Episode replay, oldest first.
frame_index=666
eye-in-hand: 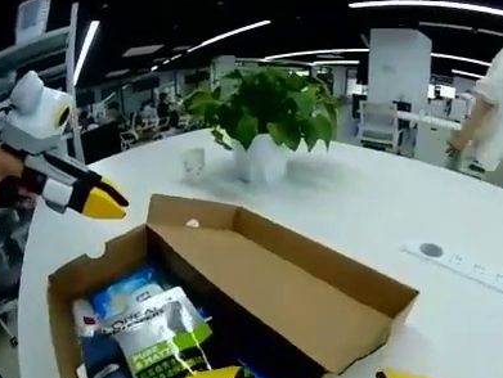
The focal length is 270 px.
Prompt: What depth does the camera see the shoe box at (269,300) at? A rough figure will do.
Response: 8 inches.

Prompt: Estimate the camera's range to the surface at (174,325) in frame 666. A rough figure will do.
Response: 8 inches.

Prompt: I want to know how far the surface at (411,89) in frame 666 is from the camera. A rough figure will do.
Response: 173 inches.

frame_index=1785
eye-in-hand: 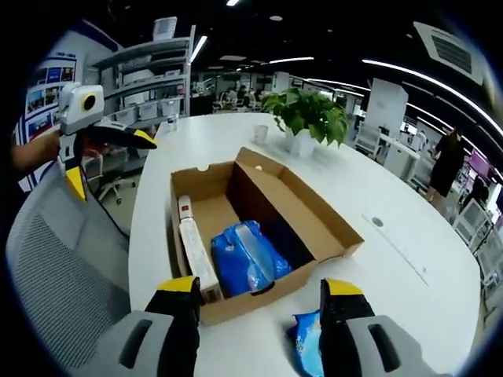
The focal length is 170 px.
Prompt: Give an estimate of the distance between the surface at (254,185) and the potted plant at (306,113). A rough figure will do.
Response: 17 inches.

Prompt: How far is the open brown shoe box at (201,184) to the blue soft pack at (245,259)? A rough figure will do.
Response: 9 inches.

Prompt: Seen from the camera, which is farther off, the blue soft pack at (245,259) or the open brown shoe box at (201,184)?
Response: The open brown shoe box.

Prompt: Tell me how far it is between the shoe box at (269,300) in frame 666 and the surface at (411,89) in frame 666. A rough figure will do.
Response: 219 inches.

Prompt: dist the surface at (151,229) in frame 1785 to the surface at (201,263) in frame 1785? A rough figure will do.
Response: 8 inches.

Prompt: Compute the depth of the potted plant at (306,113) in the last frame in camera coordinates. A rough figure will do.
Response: 21 inches.

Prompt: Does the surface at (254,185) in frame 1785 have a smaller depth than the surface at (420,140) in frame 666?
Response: Yes.

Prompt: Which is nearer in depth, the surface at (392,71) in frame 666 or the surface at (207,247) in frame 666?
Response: The surface at (207,247) in frame 666.

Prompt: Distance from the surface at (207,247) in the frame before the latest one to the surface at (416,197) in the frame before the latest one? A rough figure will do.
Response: 20 inches.

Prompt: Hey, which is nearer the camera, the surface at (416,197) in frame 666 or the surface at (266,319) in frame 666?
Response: The surface at (266,319) in frame 666.

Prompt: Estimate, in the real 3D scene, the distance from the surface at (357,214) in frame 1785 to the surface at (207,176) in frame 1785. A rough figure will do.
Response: 16 inches.

